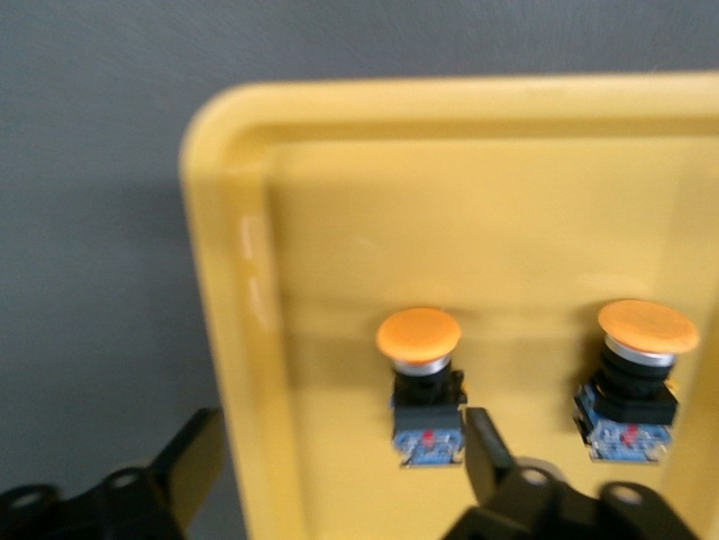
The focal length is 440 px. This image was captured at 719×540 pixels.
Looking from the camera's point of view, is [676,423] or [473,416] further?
[676,423]

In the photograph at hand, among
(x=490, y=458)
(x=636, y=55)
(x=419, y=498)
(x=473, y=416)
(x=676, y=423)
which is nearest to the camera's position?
(x=490, y=458)

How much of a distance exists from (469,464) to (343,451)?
5.20 inches

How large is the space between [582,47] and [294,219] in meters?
0.142

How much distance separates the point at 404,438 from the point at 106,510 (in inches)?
5.75

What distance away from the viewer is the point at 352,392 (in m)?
0.243

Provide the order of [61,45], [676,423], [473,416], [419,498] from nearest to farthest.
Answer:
[473,416], [61,45], [676,423], [419,498]

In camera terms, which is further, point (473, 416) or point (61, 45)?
point (61, 45)

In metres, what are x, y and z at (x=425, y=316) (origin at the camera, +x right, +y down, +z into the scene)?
(0.030, 0.022, 0.211)

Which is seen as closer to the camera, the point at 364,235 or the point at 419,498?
the point at 364,235

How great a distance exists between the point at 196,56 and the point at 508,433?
249 millimetres

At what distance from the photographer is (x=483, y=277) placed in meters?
0.212

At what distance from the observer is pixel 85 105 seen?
20.4 centimetres

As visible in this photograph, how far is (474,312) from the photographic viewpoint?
219mm

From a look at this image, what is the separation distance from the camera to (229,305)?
20.0 centimetres

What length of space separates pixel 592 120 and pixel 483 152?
4.3 centimetres

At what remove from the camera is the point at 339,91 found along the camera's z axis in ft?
0.541

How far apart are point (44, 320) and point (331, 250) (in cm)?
17.9

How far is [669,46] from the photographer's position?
0.171m

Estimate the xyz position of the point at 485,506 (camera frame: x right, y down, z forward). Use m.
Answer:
(0.026, 0.049, 0.091)

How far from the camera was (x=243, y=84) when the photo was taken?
0.633 ft

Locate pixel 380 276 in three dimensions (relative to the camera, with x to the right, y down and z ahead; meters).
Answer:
(0.009, 0.002, 0.216)

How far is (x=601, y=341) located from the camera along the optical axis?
0.218 m
